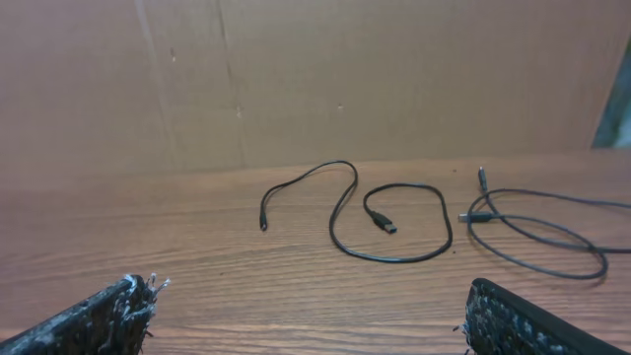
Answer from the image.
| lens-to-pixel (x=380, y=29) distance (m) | 0.531 |
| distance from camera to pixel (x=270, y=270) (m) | 0.370 |
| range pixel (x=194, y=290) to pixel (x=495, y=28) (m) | 0.589 |
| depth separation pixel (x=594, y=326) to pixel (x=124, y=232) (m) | 0.196 |
